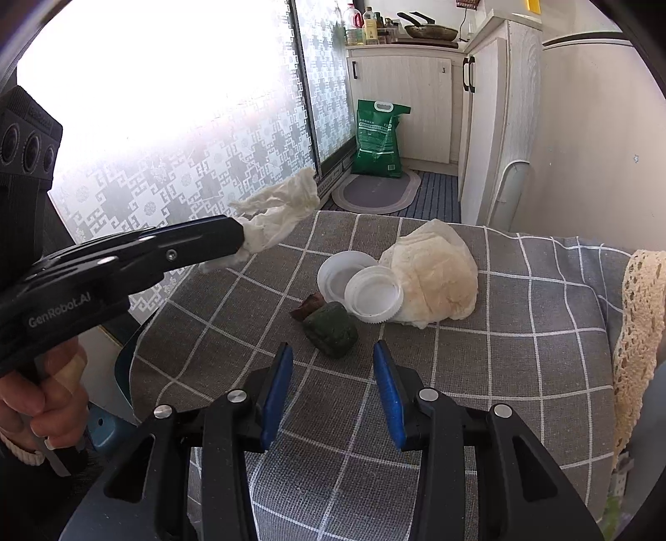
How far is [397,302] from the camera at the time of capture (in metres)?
0.12

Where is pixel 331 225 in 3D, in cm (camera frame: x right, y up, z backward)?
(0.0, 4.1, -18.8)

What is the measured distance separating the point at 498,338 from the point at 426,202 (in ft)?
3.40

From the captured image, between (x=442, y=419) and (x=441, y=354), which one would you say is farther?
(x=441, y=354)

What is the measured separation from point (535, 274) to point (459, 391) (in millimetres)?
98

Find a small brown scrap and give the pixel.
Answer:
(310, 304)

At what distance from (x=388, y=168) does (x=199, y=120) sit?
980 mm

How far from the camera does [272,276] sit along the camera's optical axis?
0.17 meters

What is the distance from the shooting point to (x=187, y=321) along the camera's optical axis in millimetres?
131

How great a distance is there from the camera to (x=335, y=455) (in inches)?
3.48

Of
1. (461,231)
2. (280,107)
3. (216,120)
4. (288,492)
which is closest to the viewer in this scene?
(288,492)

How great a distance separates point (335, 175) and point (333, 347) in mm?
1174

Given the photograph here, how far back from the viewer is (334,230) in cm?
18.5

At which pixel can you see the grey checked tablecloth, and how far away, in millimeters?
[500, 374], 107 millimeters

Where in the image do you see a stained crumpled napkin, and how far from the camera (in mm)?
[437, 276], 131 mm

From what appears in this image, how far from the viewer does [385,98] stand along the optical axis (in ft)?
3.39

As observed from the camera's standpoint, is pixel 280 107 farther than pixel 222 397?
Yes

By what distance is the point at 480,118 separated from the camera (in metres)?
0.49

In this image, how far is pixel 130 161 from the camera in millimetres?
324

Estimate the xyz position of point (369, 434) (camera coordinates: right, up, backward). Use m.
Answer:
(0.016, -0.068, -0.098)
